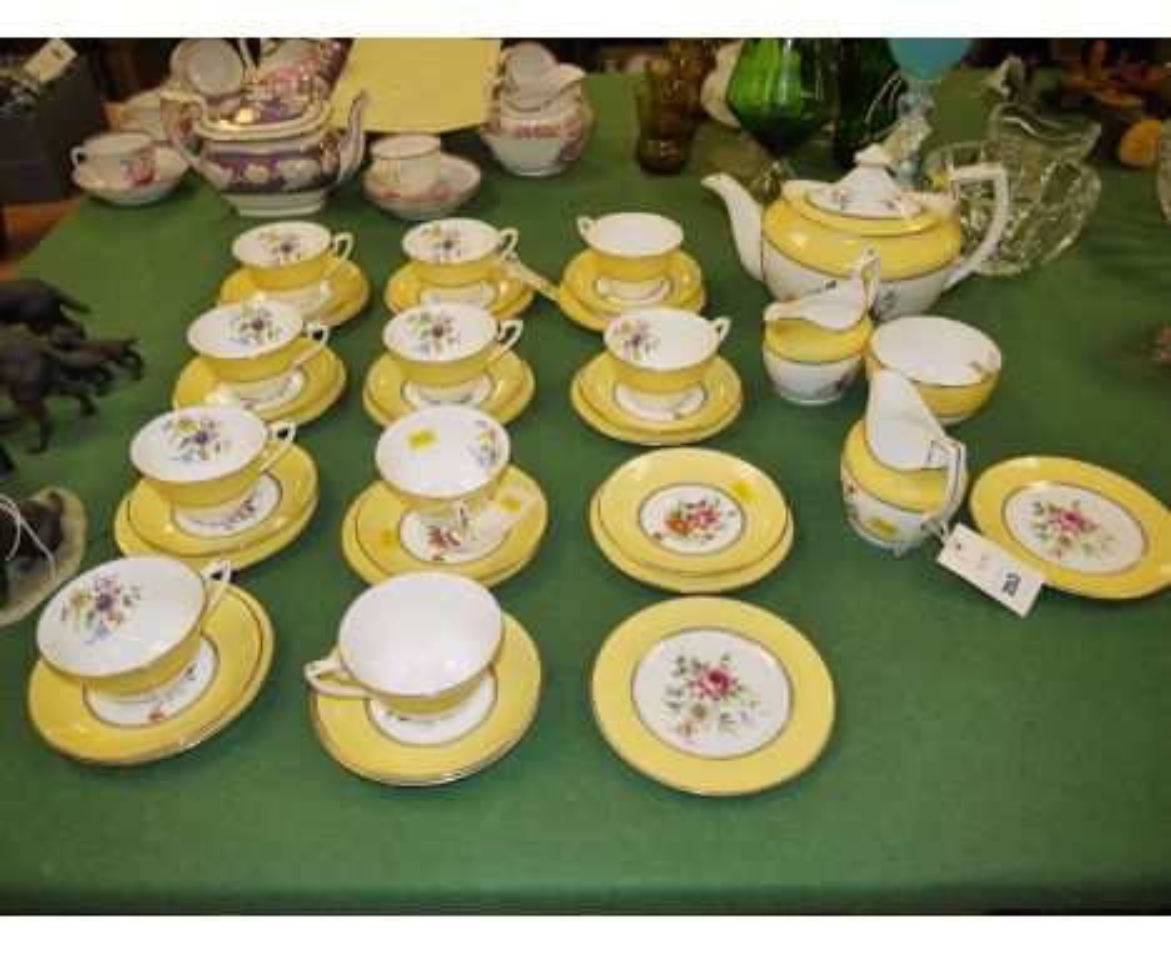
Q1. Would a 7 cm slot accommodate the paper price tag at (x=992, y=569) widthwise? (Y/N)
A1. Y

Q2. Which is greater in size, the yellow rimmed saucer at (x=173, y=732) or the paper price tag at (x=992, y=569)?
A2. Probably the yellow rimmed saucer.

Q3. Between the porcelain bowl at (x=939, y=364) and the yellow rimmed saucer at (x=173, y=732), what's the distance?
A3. It comes to 63 cm.

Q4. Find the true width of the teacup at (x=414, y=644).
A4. The teacup at (x=414, y=644): about 9 cm.

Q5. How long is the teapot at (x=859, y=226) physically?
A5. Best guess, 21 cm.

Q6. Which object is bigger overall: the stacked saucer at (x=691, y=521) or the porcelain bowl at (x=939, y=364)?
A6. In real life, the stacked saucer.

